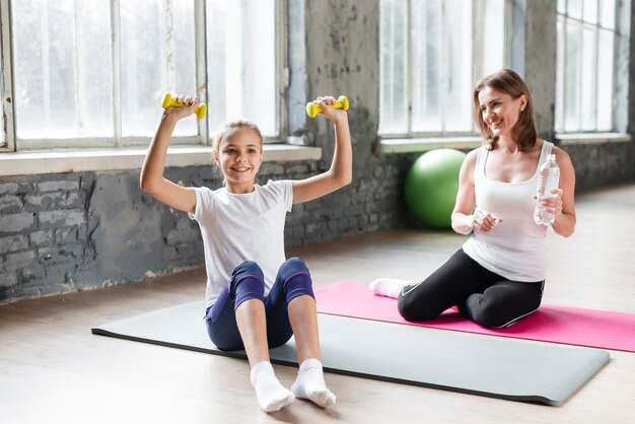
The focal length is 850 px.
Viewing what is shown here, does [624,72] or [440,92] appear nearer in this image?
[440,92]

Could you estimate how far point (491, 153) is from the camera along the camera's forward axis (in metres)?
3.51

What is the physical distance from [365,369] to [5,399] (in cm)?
109

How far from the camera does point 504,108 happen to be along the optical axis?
10.9 feet

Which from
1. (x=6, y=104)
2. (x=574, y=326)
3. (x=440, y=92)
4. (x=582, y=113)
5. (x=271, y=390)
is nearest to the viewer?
(x=271, y=390)

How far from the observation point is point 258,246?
2.84 meters

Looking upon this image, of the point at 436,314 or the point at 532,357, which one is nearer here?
the point at 532,357

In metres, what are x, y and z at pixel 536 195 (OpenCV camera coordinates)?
(0.81, -0.06, 3.17)

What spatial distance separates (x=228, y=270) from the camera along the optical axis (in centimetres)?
283

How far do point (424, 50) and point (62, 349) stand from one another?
5286 millimetres

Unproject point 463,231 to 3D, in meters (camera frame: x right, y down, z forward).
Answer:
(0.58, 0.08, 3.41)

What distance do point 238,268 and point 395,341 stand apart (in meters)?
0.73

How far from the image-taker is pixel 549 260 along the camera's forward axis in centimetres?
500

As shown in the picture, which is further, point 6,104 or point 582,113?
point 582,113

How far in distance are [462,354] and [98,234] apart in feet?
6.76

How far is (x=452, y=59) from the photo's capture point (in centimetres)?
806

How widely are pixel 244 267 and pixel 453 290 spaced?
3.55 feet

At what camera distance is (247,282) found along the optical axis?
2621mm

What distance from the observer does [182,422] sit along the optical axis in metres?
2.24

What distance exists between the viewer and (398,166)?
6797mm

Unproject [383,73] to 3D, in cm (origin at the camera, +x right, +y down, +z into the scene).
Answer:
(54, -113, 696)

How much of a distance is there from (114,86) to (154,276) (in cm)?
103

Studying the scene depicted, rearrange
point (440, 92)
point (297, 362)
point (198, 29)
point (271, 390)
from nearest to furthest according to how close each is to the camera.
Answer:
point (271, 390) → point (297, 362) → point (198, 29) → point (440, 92)
